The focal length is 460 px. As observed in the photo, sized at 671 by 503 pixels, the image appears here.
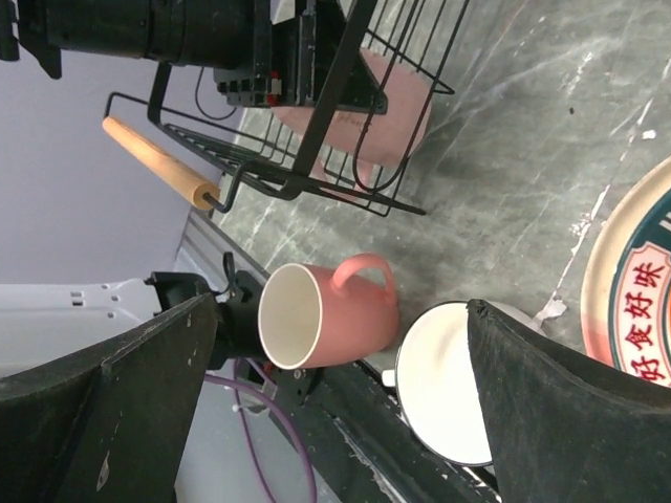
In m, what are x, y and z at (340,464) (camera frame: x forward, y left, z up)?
(0.431, -0.005, -0.202)

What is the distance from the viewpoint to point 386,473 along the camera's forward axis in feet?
1.29

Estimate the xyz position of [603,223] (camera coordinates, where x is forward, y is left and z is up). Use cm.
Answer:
(29.0, -17.6, 1.8)

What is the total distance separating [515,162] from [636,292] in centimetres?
13.5

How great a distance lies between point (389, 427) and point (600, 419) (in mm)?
359

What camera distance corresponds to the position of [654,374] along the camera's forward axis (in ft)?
0.78

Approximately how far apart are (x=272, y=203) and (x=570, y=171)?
364 millimetres

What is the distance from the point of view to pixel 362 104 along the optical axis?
0.31 metres

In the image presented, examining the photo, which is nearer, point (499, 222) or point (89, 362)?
point (89, 362)

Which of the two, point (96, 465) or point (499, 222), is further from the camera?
point (499, 222)

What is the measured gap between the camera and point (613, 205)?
0.29 m

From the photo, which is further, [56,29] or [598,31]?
[598,31]

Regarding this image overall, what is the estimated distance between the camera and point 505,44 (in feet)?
1.18

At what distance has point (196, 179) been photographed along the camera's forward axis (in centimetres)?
29.2

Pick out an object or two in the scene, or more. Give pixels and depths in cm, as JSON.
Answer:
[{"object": "lettered plate", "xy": [636, 283], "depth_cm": 24.7}, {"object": "white mug", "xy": [448, 383], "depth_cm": 34.7}]

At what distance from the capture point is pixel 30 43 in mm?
233

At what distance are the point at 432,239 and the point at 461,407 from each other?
139 millimetres

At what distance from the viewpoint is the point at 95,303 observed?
39.1 centimetres
